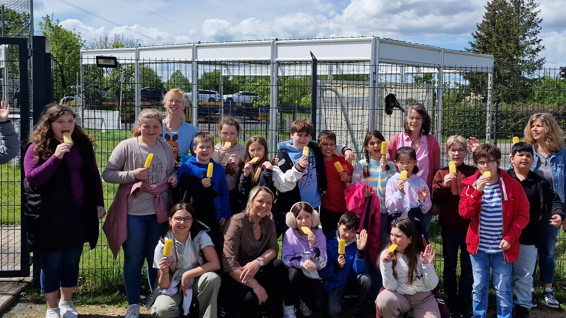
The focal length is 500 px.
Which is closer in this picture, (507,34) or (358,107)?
(358,107)

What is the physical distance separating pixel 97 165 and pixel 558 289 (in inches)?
201

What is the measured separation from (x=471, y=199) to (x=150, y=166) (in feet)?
9.26

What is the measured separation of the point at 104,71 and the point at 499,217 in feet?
13.6

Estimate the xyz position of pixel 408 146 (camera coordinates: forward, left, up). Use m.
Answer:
(5.02, -1.25, 0.13)

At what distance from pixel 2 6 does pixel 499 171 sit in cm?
1273

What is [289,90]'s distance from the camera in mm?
6066

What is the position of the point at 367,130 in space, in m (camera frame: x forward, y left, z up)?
(6.54, -1.09, 0.37)

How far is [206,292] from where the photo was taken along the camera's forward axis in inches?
168

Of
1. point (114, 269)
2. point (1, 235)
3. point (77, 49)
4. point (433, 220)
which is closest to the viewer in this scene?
point (114, 269)

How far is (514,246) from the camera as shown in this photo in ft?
14.1

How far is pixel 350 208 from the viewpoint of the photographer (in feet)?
15.8

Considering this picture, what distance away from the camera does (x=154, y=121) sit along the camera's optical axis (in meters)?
4.39

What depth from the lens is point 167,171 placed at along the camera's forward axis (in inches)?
179

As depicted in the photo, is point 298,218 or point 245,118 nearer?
point 298,218

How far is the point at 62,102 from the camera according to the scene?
521cm

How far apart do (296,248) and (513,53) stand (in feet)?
143

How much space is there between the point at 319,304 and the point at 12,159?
3.22 meters

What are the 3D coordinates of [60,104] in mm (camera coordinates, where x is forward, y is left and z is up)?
(4432, 1996, 491)

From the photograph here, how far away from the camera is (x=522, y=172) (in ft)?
15.3

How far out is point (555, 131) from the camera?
16.1 ft

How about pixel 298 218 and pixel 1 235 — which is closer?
pixel 298 218

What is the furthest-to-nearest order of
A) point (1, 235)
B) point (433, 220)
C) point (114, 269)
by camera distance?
point (433, 220), point (1, 235), point (114, 269)
